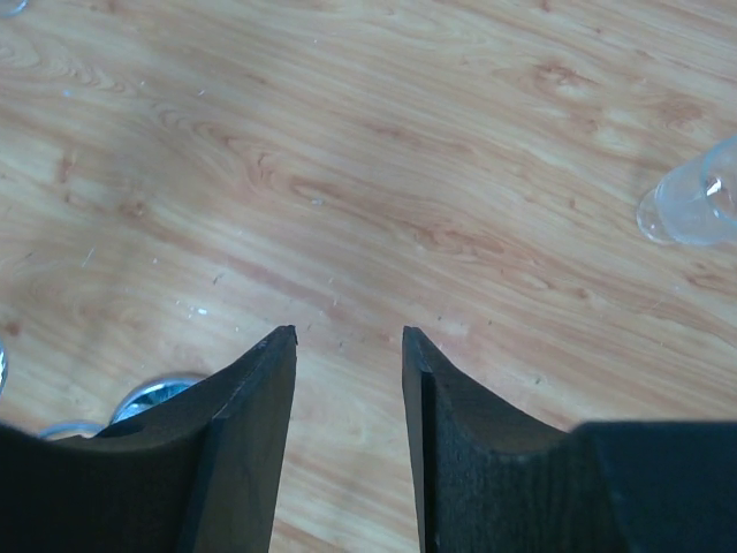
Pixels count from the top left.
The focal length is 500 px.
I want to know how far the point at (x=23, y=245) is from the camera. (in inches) 19.6 inches.
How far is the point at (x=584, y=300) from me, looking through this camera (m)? 0.447 metres.
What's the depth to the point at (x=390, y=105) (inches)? 18.8 inches.
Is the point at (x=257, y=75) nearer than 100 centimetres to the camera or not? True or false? True.
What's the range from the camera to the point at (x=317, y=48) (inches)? 19.2 inches.
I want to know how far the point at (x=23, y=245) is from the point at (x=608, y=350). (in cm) 57.5 centimetres.
